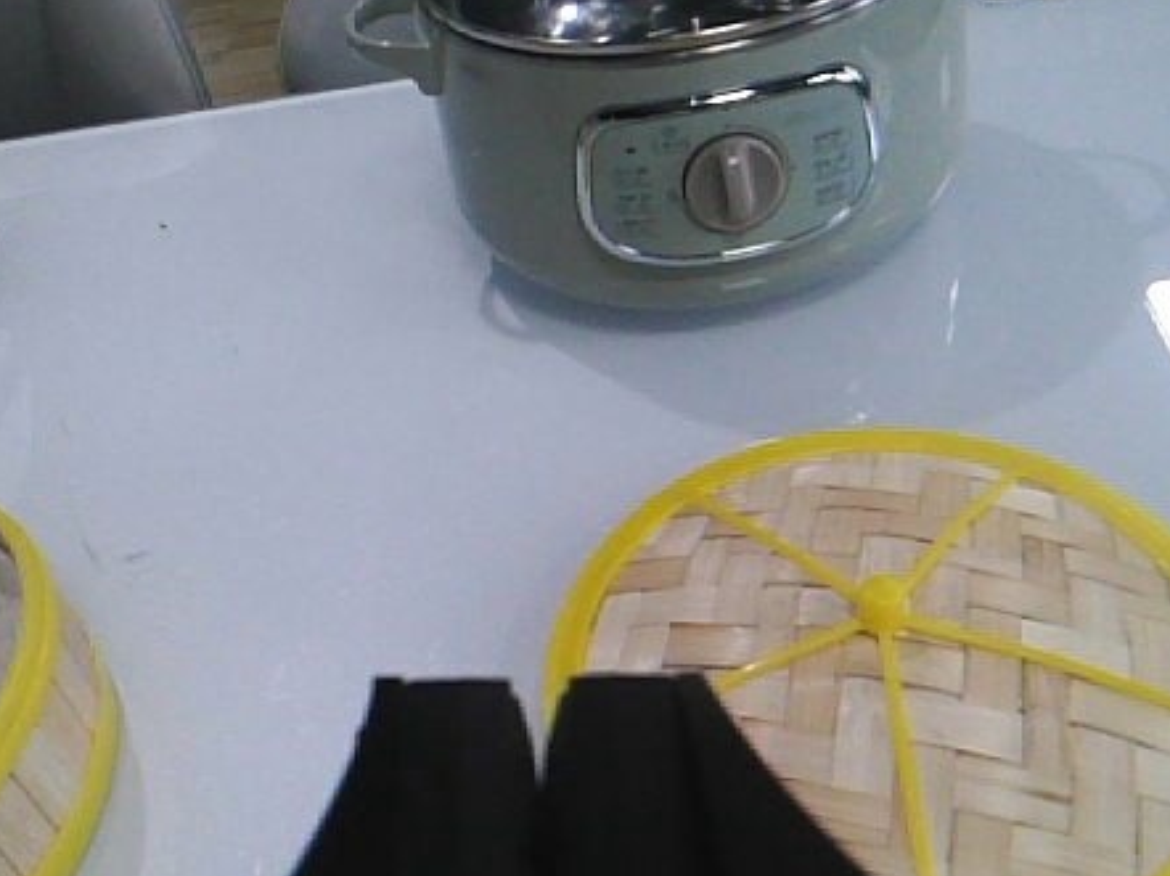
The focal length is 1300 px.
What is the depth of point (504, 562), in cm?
50.1
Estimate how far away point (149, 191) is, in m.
0.763
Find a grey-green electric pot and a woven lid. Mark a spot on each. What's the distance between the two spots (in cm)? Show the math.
Grey-green electric pot: at (684, 35), depth ≈ 48.4 cm
Woven lid: at (991, 670), depth ≈ 38.6 cm
Gap in the image plane ≈ 23.0 cm
Depth gap = 48.4 − 38.6 = 9.8 cm
Total distance = √(gap in the image plane² + depth gap²) = √(23.0² + 9.8²) = 25.0 cm
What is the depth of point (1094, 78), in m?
0.678
